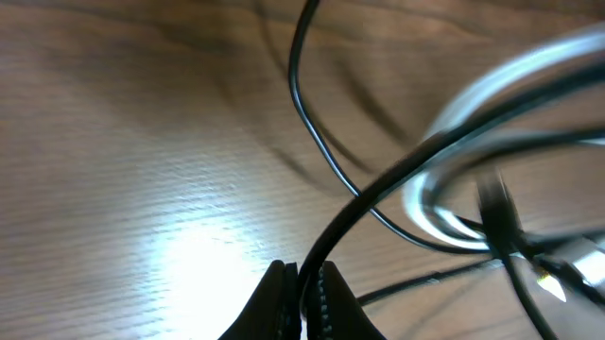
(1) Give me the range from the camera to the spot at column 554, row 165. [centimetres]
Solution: The depth is 26 cm.
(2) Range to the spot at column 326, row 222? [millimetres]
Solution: Somewhere near 198 mm.
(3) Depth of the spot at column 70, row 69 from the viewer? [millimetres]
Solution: It's 137 mm away.
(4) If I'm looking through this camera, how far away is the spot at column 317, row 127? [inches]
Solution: 7 in.
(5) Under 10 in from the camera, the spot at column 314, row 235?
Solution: Yes
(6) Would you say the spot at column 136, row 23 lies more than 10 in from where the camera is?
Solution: No
